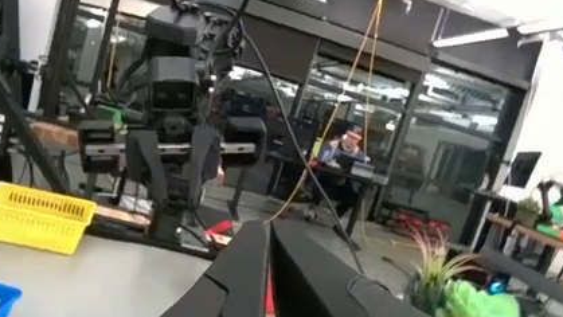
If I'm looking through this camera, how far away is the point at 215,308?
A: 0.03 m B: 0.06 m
B
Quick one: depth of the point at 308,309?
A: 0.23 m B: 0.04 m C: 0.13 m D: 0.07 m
D
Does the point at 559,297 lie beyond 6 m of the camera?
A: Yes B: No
B
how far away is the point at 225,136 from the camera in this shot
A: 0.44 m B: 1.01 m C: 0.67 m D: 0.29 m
A
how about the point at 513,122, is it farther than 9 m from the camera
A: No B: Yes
A
